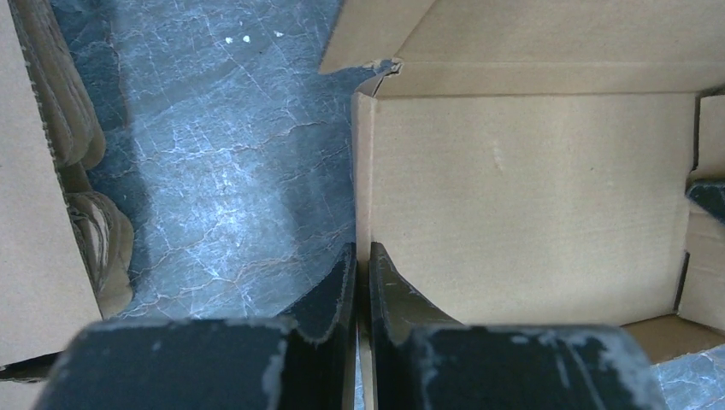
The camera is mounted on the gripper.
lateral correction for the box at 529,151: Right.
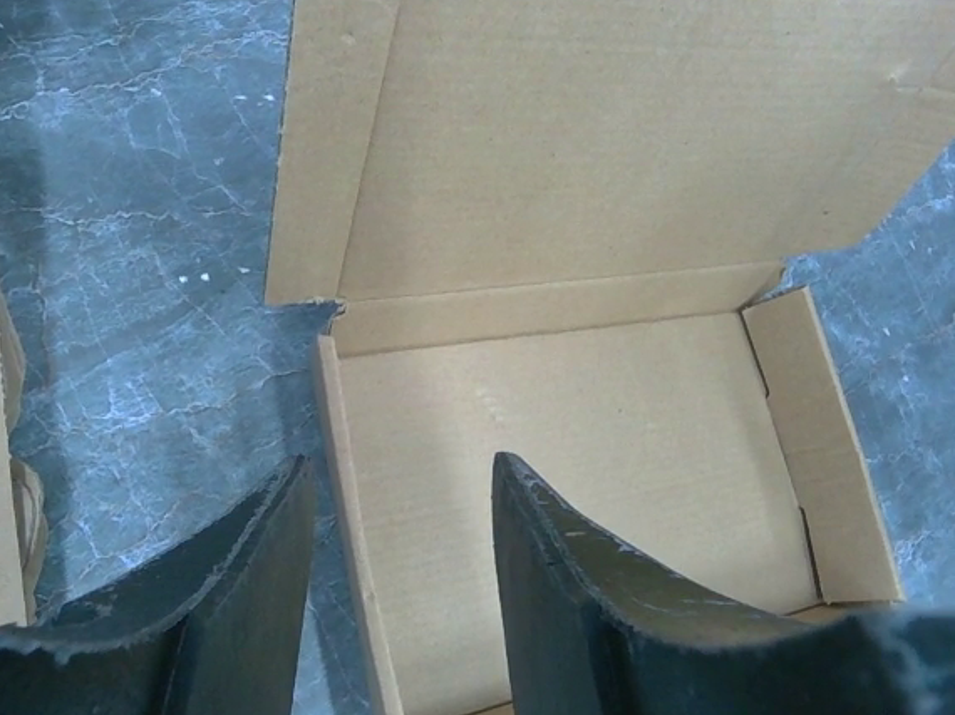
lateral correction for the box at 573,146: Right.
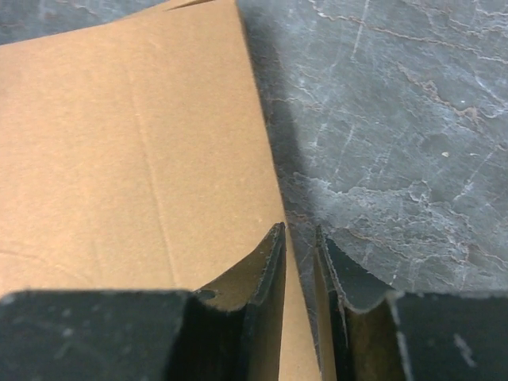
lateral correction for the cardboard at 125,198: Left.
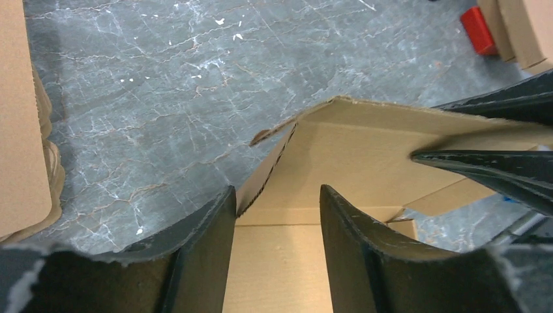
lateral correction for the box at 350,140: Right.
